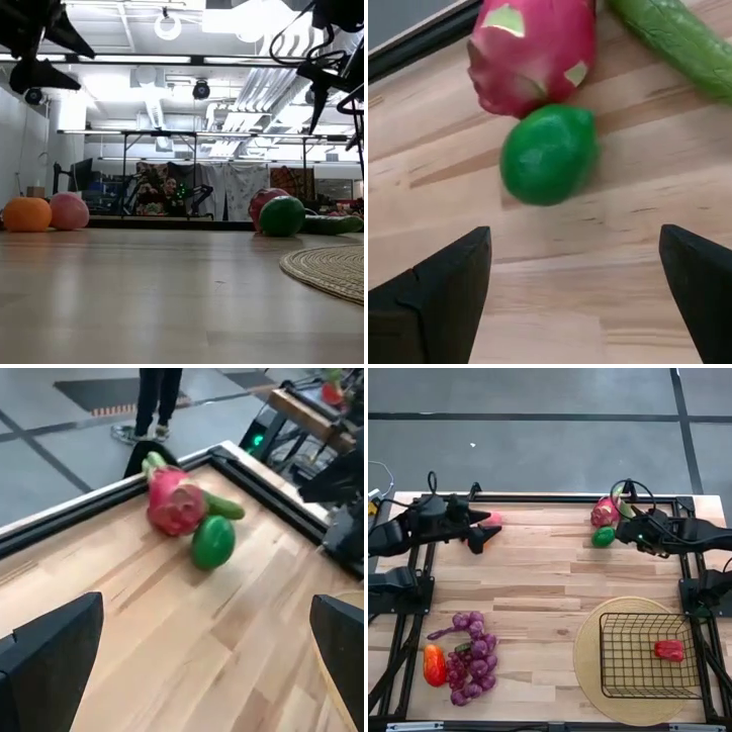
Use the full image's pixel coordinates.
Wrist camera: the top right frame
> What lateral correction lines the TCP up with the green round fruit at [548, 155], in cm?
1.1 to the left
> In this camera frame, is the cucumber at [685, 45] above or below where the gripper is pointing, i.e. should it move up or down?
up
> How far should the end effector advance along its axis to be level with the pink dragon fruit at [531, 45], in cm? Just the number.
14.0
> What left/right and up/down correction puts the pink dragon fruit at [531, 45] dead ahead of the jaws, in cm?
2.3 to the left / 6.4 up
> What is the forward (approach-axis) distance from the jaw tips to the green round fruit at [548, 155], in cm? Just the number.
11.6
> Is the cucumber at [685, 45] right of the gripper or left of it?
right
